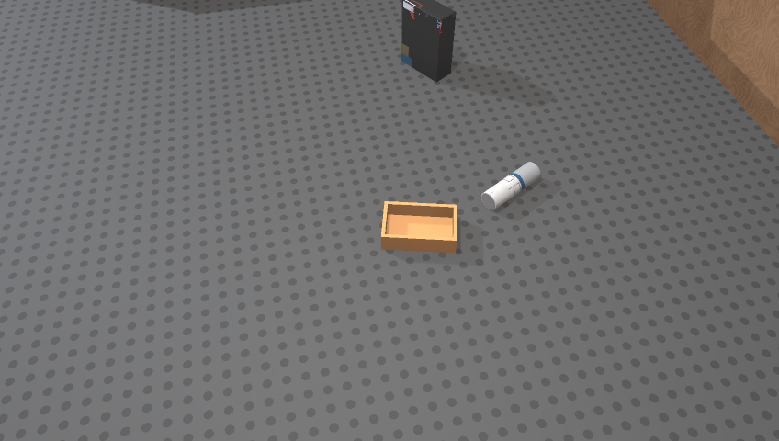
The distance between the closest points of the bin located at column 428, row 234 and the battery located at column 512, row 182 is 1.4 inches.
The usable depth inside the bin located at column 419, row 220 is 0.7 inches.
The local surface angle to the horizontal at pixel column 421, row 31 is 90°.
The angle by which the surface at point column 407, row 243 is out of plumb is 1°.
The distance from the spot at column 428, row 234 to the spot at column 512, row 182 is 4.2 inches.
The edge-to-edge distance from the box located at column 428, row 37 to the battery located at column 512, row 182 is 7.2 inches.
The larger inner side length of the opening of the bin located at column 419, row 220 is 2.6 inches.
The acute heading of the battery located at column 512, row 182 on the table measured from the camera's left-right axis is 40°.
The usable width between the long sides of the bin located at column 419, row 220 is 1.5 inches.
